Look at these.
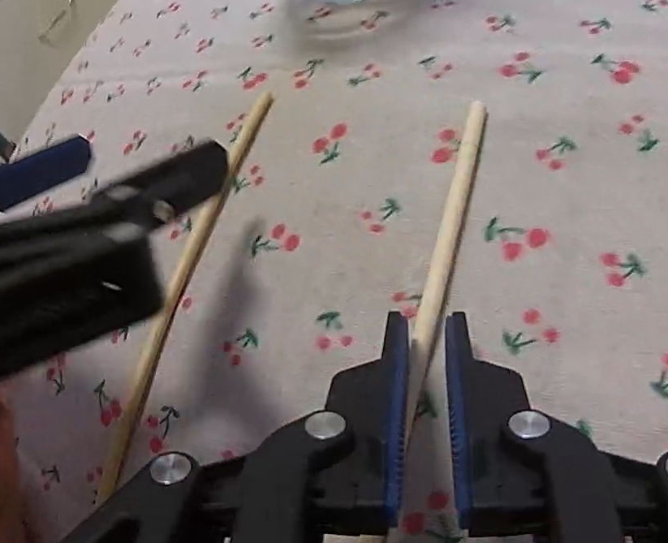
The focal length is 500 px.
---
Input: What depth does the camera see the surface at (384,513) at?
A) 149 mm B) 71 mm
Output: B)
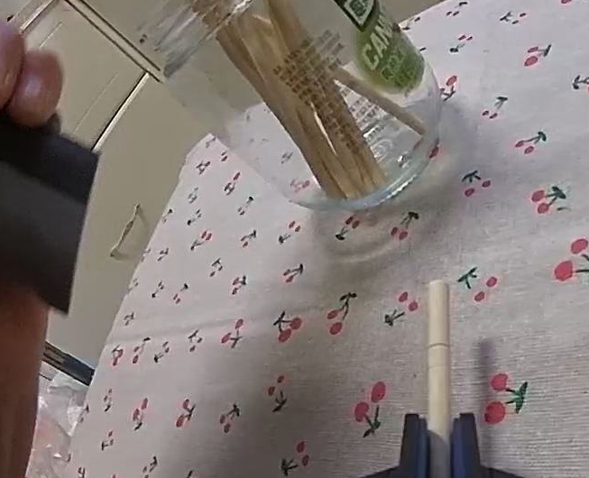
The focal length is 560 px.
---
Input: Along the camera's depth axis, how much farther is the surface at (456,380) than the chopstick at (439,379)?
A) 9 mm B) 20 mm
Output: B)
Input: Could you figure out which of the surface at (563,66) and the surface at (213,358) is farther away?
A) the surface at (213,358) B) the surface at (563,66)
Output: A)
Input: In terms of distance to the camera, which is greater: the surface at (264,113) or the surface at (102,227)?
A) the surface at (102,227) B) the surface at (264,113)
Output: A)
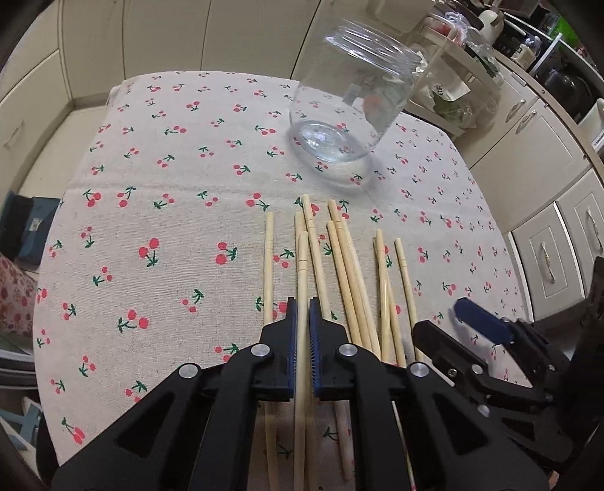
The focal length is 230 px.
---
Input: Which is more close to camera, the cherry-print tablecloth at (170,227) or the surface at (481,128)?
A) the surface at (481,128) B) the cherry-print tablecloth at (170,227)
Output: B)
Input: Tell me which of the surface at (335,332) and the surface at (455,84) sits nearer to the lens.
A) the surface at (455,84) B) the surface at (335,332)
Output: B)
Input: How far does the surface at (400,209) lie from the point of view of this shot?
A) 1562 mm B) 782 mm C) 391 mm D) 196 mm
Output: D)
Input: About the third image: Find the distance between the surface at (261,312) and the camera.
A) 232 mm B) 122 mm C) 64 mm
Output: B)
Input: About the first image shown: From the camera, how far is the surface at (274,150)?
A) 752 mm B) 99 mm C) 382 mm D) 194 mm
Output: D)
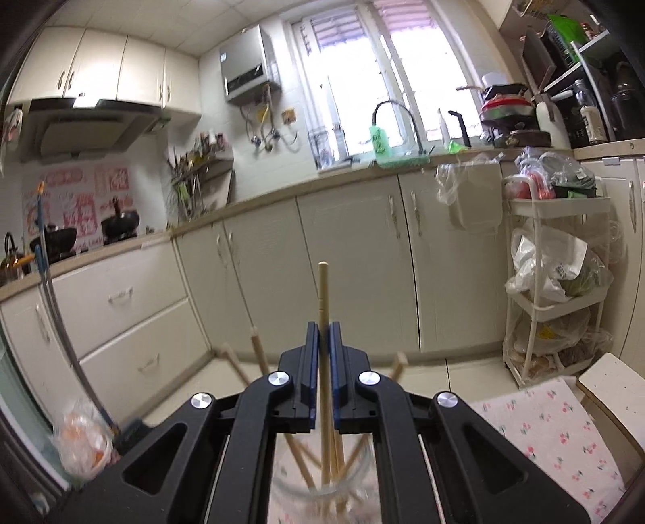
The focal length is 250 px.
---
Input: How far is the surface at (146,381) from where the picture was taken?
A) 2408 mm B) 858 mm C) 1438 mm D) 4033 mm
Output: B)
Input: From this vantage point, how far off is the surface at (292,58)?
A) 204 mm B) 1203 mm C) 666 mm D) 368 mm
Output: B)
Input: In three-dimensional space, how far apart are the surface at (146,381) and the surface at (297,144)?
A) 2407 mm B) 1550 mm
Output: B)
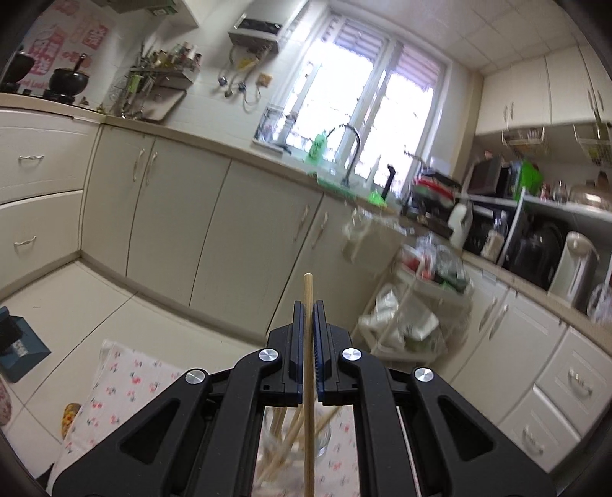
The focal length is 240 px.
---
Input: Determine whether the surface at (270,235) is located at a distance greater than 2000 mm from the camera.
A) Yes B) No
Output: B)
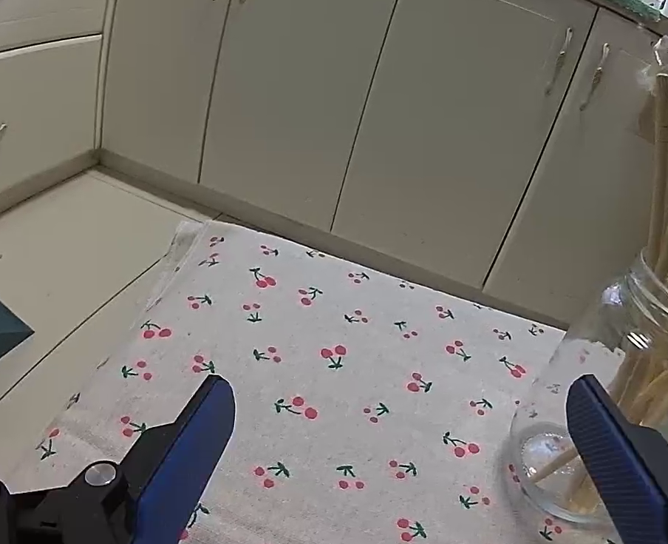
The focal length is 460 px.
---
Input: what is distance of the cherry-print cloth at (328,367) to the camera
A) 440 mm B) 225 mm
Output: B)
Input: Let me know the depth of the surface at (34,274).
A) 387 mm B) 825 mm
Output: B)
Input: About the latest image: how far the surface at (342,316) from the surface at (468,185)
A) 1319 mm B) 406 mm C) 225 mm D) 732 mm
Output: D)
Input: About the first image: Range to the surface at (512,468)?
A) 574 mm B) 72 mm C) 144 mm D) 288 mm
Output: B)
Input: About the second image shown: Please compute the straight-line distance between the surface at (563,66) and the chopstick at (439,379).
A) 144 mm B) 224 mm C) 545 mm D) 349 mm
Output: A)
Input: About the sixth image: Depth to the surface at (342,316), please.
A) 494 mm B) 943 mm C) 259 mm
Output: C)
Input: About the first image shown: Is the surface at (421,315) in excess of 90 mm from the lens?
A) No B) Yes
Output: B)
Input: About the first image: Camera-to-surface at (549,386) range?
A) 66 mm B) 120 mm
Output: B)
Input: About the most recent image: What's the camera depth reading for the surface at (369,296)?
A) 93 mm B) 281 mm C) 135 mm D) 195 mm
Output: B)
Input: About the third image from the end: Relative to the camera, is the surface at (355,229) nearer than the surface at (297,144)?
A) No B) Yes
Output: B)
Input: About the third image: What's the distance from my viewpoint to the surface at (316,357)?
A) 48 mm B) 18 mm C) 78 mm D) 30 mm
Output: C)
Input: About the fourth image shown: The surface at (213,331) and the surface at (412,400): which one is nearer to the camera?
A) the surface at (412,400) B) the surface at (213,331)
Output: A)
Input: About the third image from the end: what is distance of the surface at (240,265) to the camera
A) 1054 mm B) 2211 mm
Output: A)
